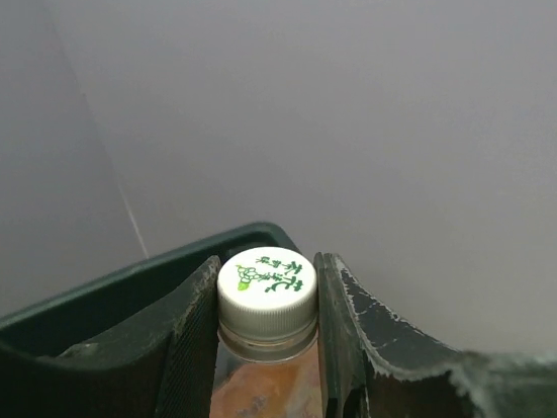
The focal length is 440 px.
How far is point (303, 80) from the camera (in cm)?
42.8
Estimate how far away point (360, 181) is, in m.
0.478
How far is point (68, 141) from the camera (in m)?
0.526
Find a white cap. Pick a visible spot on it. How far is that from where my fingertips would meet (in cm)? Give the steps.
Where the fingertips would meet: at (277, 260), depth ~ 14.8 cm
White cap: at (266, 280), depth ~ 12.1 cm
Ahead = object depth - fingertip depth = 12.1 - 14.8 = -2.7 cm
Right of the fingertips ~ -0.2 cm
Down from the fingertips ~ 0.1 cm
Straight-line distance = sqrt(ahead**2 + right**2 + down**2) = sqrt((-2.7)**2 + (-0.2)**2 + 0.1**2) = 2.7 cm
